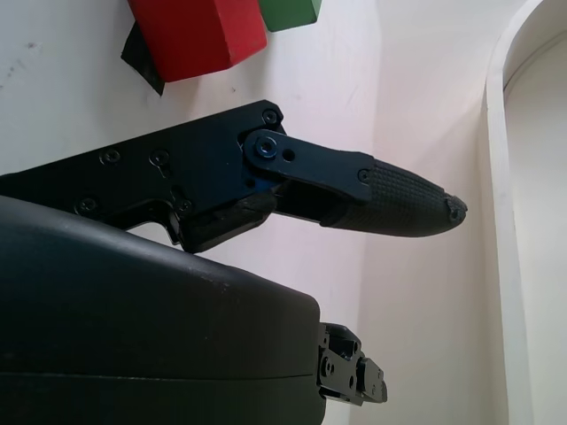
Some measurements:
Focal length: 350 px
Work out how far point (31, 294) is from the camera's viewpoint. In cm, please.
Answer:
I'd estimate 4.7cm.
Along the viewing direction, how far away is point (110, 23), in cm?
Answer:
Close to 15.1cm.
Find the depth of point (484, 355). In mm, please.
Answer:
Estimated at 513mm.
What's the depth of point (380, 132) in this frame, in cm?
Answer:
Around 69.7cm.
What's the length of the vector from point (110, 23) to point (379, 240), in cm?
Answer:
About 52.7cm, straight-line.
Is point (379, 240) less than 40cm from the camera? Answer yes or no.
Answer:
no
